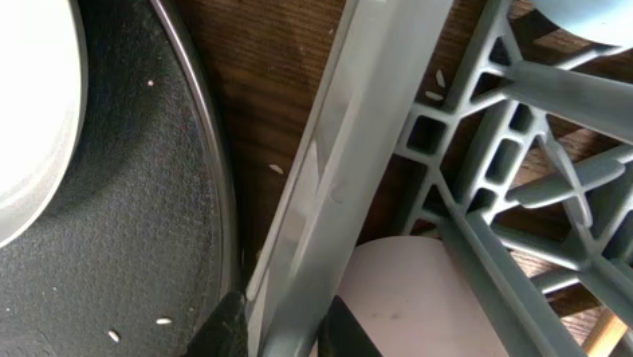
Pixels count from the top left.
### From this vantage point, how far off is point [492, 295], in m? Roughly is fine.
0.13m

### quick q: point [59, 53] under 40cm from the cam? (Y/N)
Y

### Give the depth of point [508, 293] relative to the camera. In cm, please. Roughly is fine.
12cm

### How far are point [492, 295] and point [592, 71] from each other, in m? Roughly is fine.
0.08m

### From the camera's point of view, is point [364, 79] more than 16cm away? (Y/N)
N

